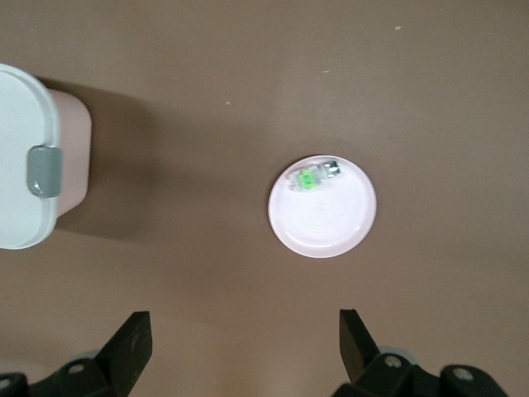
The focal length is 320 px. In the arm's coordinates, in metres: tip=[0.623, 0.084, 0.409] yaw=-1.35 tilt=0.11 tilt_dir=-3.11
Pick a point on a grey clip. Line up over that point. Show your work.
Grey clip: at (44, 170)
Going straight down, the gripper lands at: (262, 181)
Gap right in the image ≈ -0.272 m
Gap up in the image ≈ 0.044 m
Image right, in the arm's axes = (cos(yaw), sin(yaw)) = (cos(-1.35), sin(-1.35)) = (0.219, -0.976)
Image up, in the arm's axes = (-sin(yaw), cos(yaw)) = (0.976, 0.219)
Move = gap right * image right + gap up * image up = -0.272 * (0.219, -0.976) + 0.044 * (0.976, 0.219) = (-0.017, 0.275) m
Goal = tip + move = (0.623, 0.084) + (-0.017, 0.275) = (0.606, 0.359) m
Length of the move = sqrt((-0.017)^2 + 0.275^2) = 0.276 m
Lined up before moving (within 0.02 m)? 0.276 >= 0.02, so no
